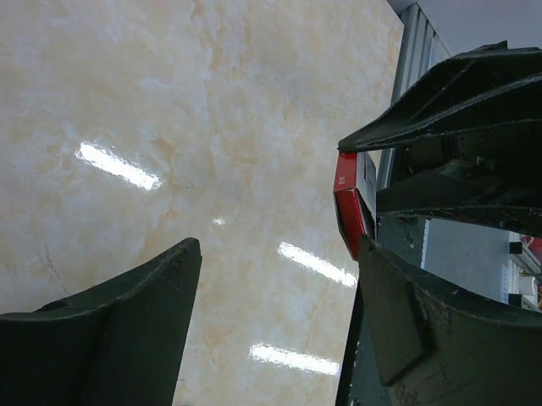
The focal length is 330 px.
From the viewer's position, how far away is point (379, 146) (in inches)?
6.75

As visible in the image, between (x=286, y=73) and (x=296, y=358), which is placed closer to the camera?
(x=296, y=358)

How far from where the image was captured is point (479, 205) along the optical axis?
0.546ft

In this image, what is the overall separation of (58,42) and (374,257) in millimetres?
248

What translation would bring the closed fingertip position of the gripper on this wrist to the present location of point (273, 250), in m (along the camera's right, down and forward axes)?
(-0.002, 0.027, 0.177)

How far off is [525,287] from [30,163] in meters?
0.98

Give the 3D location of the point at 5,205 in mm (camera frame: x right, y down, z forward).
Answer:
(-162, 1, 196)

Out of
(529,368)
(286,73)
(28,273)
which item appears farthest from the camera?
(286,73)

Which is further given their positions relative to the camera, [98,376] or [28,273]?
[28,273]

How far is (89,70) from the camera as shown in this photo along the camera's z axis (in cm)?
23.4

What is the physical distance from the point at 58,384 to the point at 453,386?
0.08 meters

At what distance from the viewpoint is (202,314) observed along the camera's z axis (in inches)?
10.66

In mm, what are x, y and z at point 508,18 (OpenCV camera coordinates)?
(422, -336, 592)

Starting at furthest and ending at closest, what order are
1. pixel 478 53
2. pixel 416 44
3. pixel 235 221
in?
pixel 416 44 > pixel 235 221 > pixel 478 53

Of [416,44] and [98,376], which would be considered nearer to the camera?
[98,376]

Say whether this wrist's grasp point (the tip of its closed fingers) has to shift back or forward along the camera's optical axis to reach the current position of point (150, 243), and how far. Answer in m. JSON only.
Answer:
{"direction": "forward", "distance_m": 0.100}

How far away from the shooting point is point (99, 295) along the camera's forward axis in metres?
0.08

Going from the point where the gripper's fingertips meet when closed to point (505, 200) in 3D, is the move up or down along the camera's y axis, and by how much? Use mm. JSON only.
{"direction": "up", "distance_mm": 20}

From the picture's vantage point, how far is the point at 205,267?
0.908ft

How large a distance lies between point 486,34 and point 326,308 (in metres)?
0.62

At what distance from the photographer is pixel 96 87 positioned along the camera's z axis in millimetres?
236

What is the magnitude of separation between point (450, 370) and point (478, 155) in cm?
17.0

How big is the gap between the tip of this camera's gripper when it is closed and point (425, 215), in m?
0.09

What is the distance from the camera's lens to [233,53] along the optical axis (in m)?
0.32

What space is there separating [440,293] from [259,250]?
0.24 metres

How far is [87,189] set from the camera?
0.23 m

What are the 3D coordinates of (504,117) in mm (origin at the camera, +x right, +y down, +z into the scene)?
(99, -37, 141)
